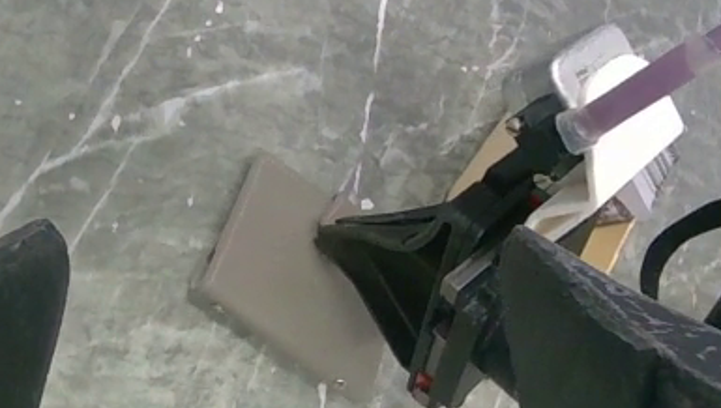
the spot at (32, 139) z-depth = 32.3 centimetres
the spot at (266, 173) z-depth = 39.6 centimetres
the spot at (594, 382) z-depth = 10.3 centimetres
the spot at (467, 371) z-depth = 30.3 centimetres
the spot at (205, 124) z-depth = 37.6 centimetres
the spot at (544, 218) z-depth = 27.3 centimetres
